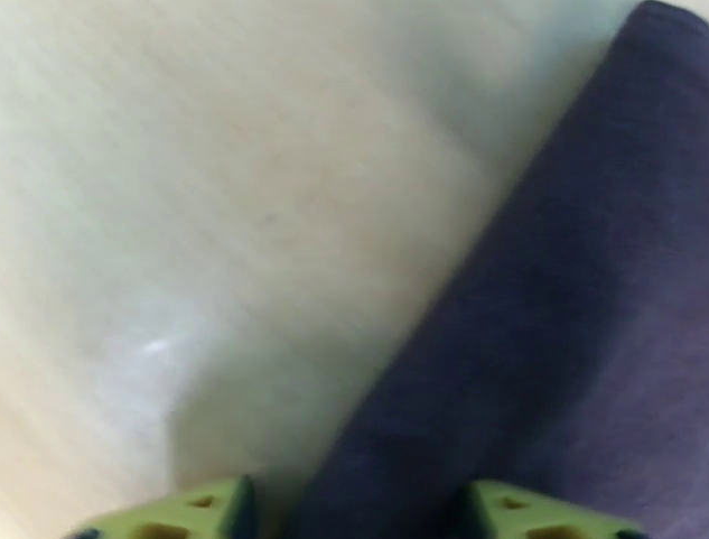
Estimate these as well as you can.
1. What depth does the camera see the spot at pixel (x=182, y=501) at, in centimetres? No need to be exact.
around 7 centimetres
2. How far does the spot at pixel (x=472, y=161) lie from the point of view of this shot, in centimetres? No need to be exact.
around 9 centimetres
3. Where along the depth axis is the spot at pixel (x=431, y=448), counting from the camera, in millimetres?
around 85 millimetres
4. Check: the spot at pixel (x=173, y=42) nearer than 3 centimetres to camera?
no
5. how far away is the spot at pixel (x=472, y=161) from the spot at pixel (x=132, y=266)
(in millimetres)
around 70 millimetres
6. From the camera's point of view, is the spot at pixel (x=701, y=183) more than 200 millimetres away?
no
